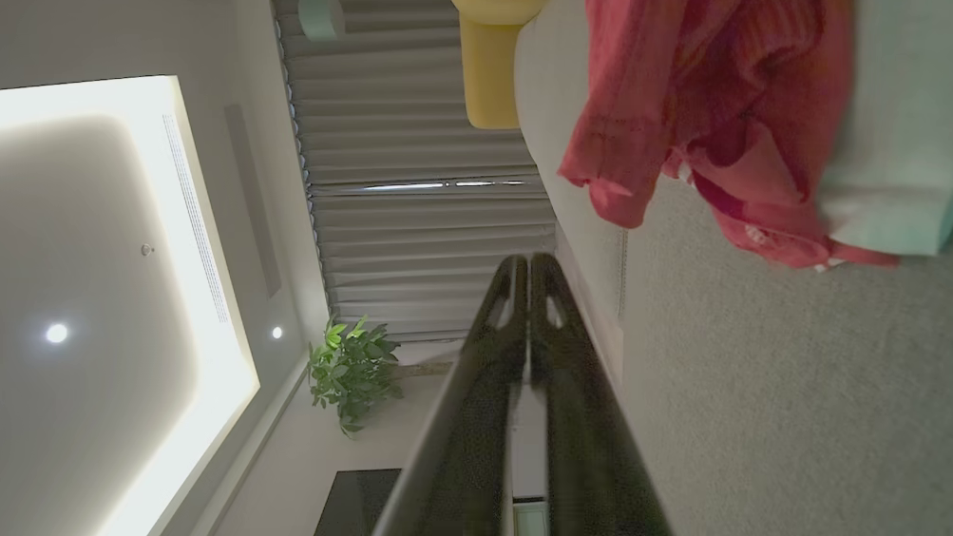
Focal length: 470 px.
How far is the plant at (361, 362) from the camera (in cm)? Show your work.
Physical span ≈ 70.2 cm
Edge pixels: (313, 401), (390, 340)
Span in pixels = √((390 - 313)² + (401 - 340)²) = 98 px
Depth = focal length × physical span / span in pixels = 470 × 70.2 / 98 = 336.7 cm
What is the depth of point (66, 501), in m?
1.919
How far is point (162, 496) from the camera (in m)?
2.365
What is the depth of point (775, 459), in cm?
18.7
